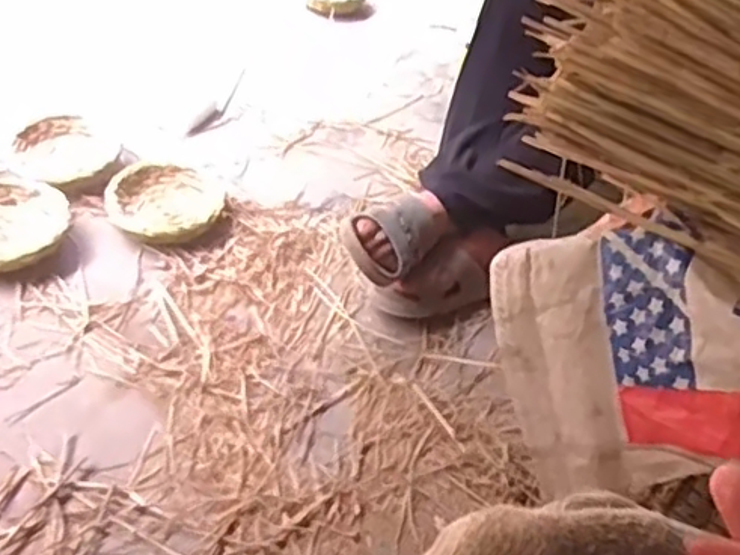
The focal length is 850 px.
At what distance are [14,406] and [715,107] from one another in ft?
2.980

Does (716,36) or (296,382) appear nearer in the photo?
(716,36)

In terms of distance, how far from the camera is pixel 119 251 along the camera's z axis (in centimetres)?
133.6

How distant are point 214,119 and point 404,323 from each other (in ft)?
2.047

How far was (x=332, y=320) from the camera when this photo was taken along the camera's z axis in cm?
129.5

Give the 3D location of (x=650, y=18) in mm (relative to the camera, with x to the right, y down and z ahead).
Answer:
(231, -213, 704)

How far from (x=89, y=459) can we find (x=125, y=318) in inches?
9.62

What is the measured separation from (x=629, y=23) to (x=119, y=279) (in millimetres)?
859

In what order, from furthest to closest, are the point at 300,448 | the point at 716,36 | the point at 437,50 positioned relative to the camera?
the point at 437,50 > the point at 300,448 > the point at 716,36

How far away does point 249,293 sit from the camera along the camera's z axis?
4.291ft

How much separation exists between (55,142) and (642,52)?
1071mm

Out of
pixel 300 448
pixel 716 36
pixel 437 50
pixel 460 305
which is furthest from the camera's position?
pixel 437 50

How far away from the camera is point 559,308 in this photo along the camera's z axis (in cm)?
73.0

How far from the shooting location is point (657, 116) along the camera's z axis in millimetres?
707

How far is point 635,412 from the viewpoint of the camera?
2.249 ft

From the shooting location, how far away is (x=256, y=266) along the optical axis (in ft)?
4.404

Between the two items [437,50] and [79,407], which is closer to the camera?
[79,407]

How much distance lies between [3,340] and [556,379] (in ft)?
2.685

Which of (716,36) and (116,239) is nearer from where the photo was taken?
(716,36)

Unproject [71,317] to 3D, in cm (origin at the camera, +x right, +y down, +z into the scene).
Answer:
(-43.2, 5.8, 123.7)

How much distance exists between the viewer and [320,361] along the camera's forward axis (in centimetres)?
123.3

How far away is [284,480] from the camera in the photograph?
1075 mm

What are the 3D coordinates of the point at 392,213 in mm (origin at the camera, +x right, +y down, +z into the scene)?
(32, -90, 1196)
